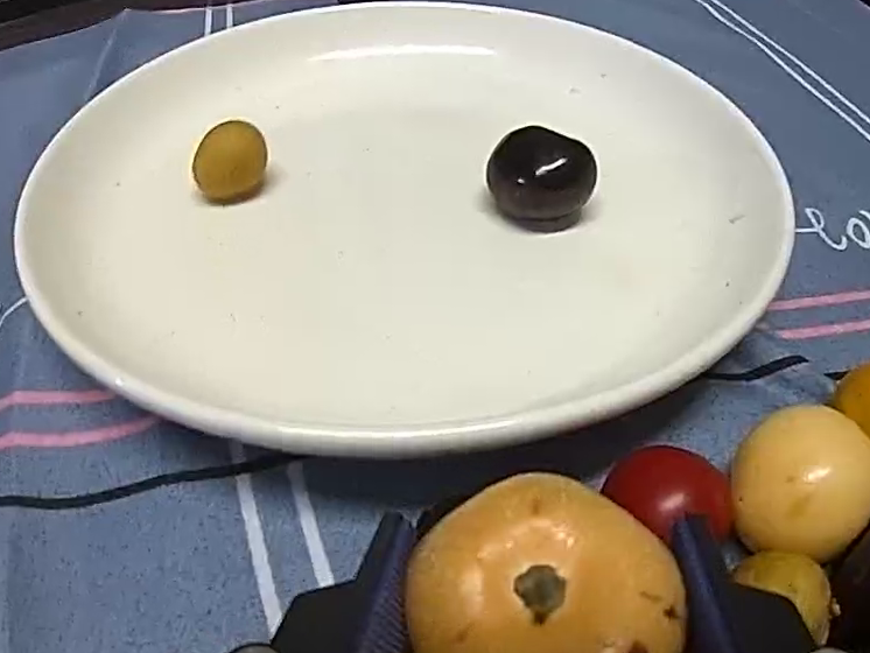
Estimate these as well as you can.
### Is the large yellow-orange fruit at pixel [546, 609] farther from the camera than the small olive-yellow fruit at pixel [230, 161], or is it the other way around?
the small olive-yellow fruit

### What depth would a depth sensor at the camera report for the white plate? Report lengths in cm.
19.0 centimetres

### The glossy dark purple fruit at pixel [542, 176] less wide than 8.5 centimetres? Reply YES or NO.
YES

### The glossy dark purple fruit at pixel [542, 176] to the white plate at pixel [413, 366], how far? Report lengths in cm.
7.6 centimetres

